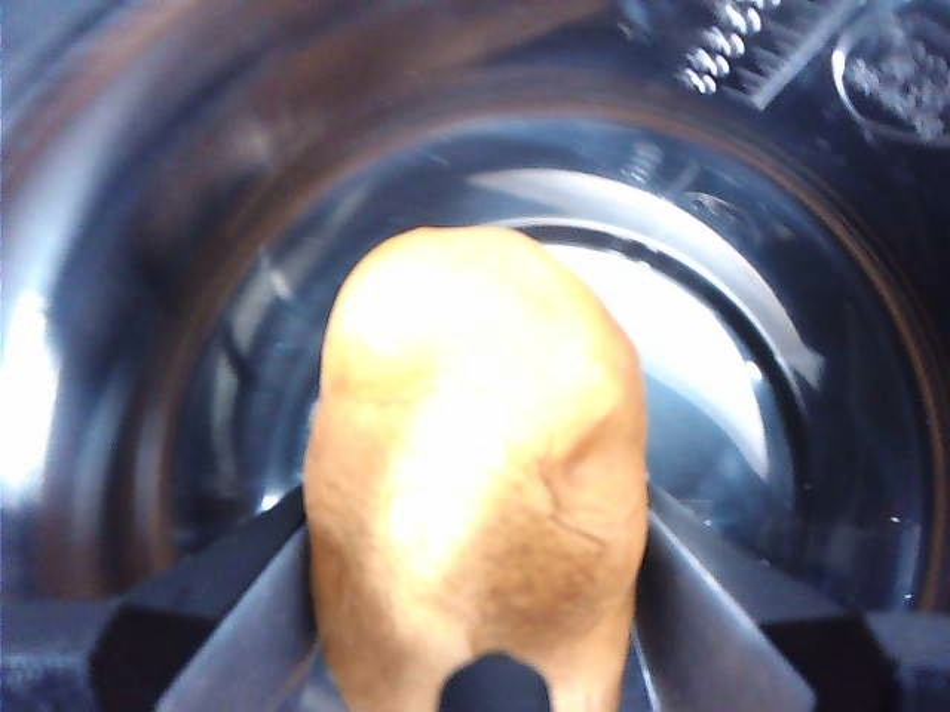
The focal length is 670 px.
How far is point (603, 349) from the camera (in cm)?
9.1
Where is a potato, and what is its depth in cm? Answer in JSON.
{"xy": [475, 491], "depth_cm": 8.2}
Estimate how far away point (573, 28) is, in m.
0.149
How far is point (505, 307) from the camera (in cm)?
9.0
